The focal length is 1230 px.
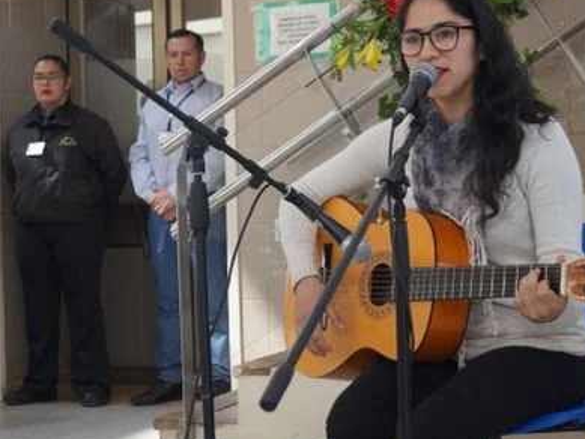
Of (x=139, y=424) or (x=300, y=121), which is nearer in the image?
(x=300, y=121)

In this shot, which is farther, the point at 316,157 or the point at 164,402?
the point at 164,402

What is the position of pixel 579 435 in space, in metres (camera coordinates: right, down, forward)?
(0.85, 0.64, 3.62)

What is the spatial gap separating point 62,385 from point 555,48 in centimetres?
336

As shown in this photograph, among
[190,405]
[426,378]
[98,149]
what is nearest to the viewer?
[426,378]

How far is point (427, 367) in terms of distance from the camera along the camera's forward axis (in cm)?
240

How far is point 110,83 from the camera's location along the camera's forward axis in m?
6.15

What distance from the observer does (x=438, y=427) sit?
84.7 inches

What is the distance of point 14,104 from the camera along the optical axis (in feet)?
19.1

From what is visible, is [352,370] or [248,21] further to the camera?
[248,21]

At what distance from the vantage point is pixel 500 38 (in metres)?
2.39

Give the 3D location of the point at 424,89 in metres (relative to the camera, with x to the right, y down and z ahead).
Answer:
(0.22, -0.21, 2.01)

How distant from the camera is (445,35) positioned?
93.0 inches

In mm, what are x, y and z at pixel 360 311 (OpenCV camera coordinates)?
(138, 189, 2520)

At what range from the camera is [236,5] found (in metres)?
4.71

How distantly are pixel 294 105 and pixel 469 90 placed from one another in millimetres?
1770

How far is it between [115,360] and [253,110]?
2289 millimetres

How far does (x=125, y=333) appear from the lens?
6.12m

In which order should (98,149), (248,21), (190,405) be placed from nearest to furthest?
(190,405) → (248,21) → (98,149)

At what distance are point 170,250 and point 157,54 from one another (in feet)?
4.14

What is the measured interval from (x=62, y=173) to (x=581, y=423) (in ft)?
11.7

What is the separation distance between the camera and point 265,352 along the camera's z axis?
4508 millimetres

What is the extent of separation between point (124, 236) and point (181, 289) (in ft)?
7.61
